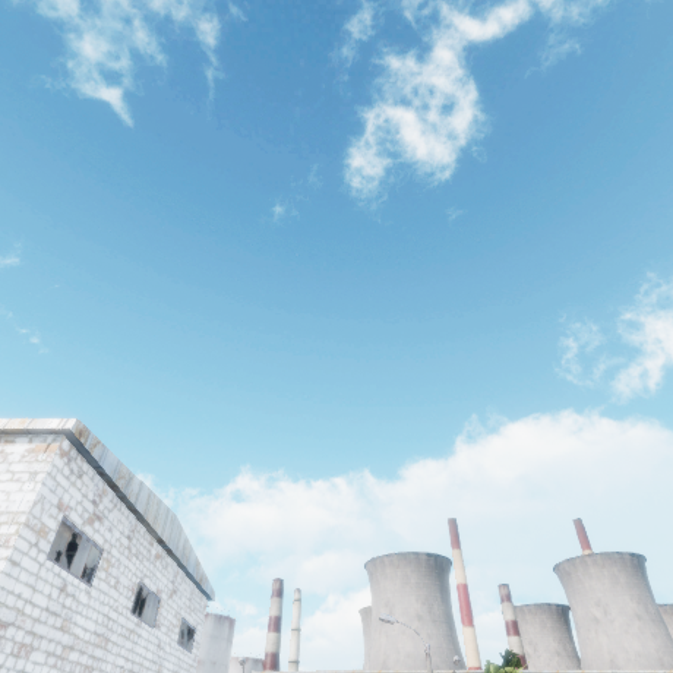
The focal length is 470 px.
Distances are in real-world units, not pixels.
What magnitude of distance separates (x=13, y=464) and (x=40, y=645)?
14.6ft

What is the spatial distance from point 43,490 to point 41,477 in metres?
0.32

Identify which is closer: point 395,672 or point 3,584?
point 3,584

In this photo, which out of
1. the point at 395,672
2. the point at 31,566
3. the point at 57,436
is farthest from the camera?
the point at 395,672

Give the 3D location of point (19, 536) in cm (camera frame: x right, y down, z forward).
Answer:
(-725, 455, 1122)

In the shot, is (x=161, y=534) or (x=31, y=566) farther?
(x=161, y=534)

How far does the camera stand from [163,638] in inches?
803

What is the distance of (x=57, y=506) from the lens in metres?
12.7

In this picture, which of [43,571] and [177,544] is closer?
[43,571]

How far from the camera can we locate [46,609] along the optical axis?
40.5ft

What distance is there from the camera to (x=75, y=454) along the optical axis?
43.9 ft

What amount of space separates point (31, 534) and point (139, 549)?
6.90m

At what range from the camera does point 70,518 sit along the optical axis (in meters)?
13.3

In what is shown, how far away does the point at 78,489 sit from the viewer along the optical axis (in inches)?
535

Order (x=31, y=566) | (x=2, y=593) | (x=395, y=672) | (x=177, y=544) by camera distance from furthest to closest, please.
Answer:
1. (x=395, y=672)
2. (x=177, y=544)
3. (x=31, y=566)
4. (x=2, y=593)

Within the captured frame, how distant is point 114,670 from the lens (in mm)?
16157

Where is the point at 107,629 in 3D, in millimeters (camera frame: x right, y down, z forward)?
(-7209, 9224, 15571)

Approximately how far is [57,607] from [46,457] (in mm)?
4004

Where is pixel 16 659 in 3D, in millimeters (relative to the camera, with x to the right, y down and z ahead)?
(-7258, 7308, 11305)

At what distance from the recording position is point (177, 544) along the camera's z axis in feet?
69.0

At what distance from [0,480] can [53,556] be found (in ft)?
34.9

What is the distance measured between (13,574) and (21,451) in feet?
9.56

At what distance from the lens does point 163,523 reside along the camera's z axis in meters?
19.2
